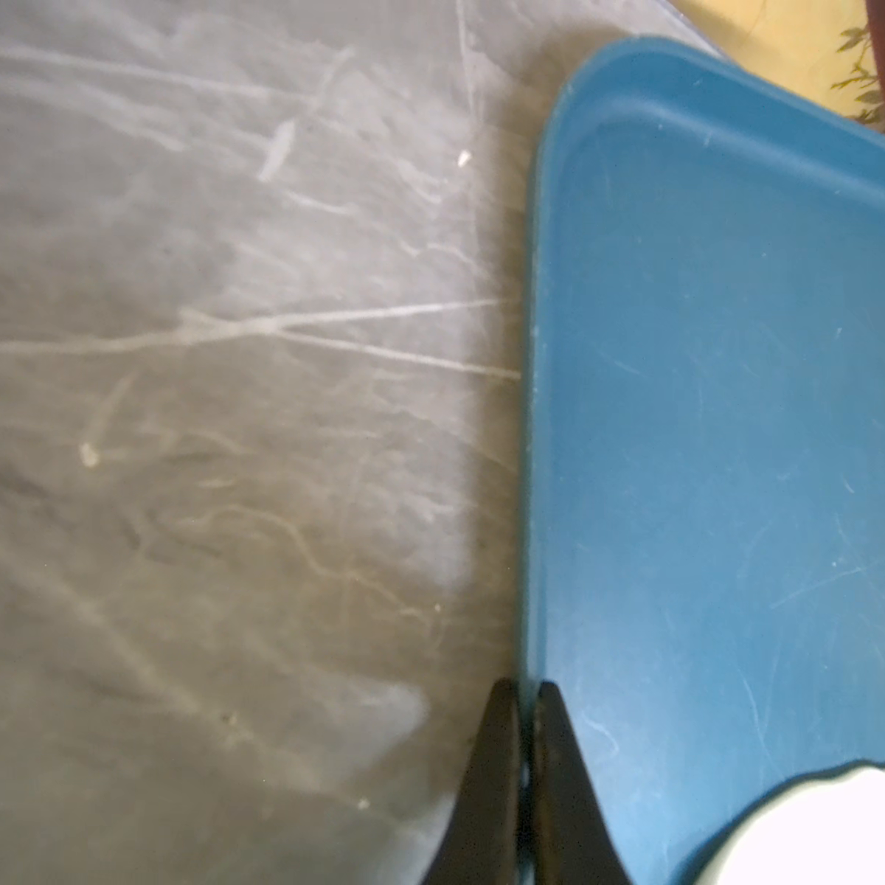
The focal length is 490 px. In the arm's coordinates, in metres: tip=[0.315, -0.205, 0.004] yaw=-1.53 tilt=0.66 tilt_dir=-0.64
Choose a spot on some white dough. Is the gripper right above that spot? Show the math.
White dough: at (878, 824)
Where the gripper would land: (513, 704)
Gap right in the picture ≈ 0.108 m
Gap up in the picture ≈ -0.051 m
Picture right, in the arm's axes = (cos(yaw), sin(yaw)) = (cos(-1.53), sin(-1.53)) = (0.041, -0.999)
Picture up, in the arm's axes = (-sin(yaw), cos(yaw)) = (0.999, 0.041)
Move = gap right * picture right + gap up * picture up = 0.108 * (0.041, -0.999) + (-0.051) * (0.999, 0.041) = (-0.047, -0.110) m
Target = tip + move = (0.315, -0.205) + (-0.047, -0.110) = (0.268, -0.315) m
Length of the move = sqrt((-0.047)^2 + (-0.110)^2) = 0.120 m
Lined up (within 0.02 m)? 0.120 >= 0.02, so no
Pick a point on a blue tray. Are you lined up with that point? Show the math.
Blue tray: at (819, 542)
Where the gripper would land: (513, 704)
Gap right in the picture ≈ 0.089 m
Gap up in the picture ≈ 0.022 m
Picture right, in the arm's axes = (cos(yaw), sin(yaw)) = (cos(-1.53), sin(-1.53)) = (0.041, -0.999)
Picture up, in the arm's axes = (-sin(yaw), cos(yaw)) = (0.999, 0.041)
Move = gap right * picture right + gap up * picture up = 0.089 * (0.041, -0.999) + 0.022 * (0.999, 0.041) = (0.026, -0.088) m
Target = tip + move = (0.315, -0.205) + (0.026, -0.088) = (0.341, -0.293) m
Length of the move = sqrt(0.026^2 + (-0.088)^2) = 0.092 m
Lined up (within 0.02 m)? 0.092 >= 0.02, so no
